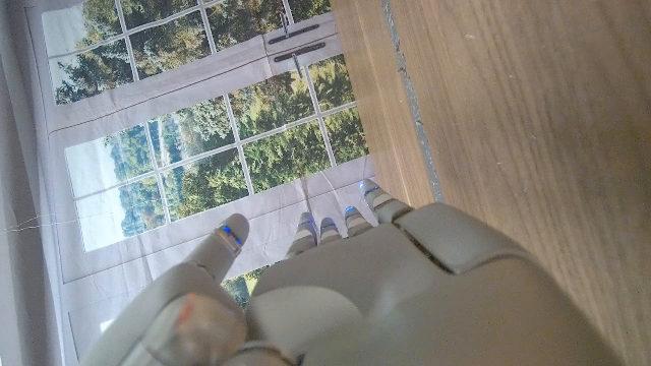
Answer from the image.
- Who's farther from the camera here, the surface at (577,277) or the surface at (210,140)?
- The surface at (210,140).
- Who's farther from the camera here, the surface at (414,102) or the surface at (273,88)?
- The surface at (273,88).
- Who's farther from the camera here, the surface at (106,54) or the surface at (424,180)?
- The surface at (106,54).
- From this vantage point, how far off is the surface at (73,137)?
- 0.535 m.
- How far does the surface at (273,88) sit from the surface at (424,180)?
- 0.403 m.
